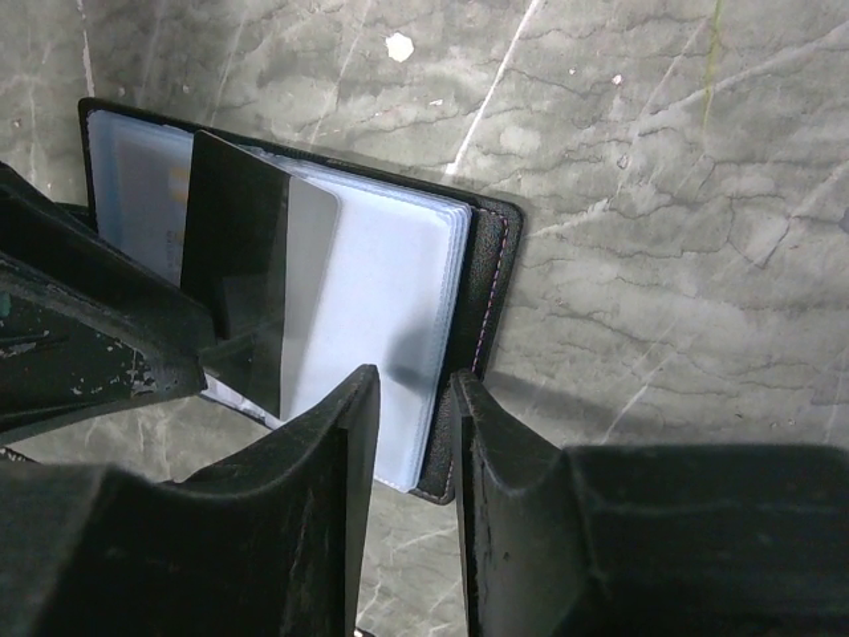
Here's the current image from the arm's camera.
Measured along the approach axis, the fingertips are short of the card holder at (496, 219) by 0.024 meters.
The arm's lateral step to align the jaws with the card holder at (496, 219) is 0.019 meters right.
